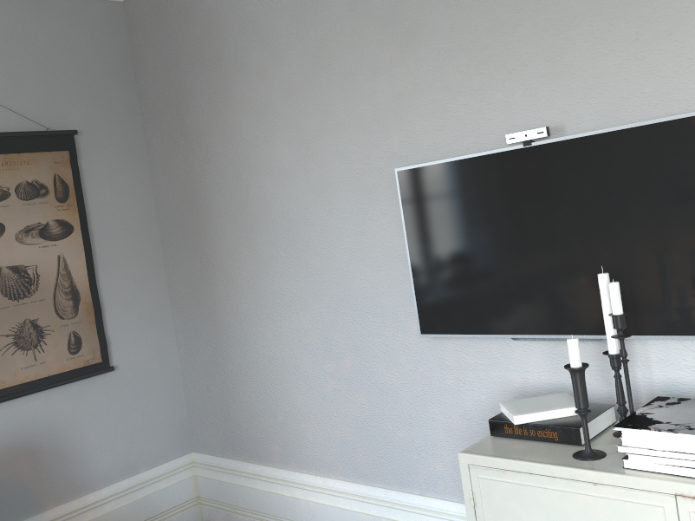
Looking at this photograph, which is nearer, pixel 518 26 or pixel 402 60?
pixel 518 26

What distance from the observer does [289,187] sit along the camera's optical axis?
3161 millimetres

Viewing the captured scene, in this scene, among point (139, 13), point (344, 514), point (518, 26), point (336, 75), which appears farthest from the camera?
point (139, 13)

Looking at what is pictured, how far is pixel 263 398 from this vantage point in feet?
11.4

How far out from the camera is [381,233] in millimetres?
2868

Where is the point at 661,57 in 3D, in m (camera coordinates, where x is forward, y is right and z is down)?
(2.11, 0.86, -0.55)

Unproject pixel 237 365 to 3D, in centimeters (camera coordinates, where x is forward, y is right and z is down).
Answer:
(357, -51, 49)

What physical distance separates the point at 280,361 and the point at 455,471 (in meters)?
0.93

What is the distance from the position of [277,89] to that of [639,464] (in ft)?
6.54

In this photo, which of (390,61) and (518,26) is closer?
(518,26)

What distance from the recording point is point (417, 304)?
2.76 meters

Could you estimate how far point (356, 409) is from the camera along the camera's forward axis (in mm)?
3093

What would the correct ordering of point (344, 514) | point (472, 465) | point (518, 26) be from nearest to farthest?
point (472, 465) < point (518, 26) < point (344, 514)

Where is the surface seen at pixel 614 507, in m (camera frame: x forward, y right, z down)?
(1.84, 0.62, 0.58)

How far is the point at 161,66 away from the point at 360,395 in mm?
1833

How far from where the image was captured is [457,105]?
101 inches

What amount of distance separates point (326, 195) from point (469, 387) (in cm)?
92

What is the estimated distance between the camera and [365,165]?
2870mm

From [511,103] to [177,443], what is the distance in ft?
7.96

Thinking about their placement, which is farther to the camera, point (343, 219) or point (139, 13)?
point (139, 13)

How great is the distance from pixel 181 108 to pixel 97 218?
2.16 feet

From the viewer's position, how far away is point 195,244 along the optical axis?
3654 millimetres

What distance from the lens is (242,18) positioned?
320 cm
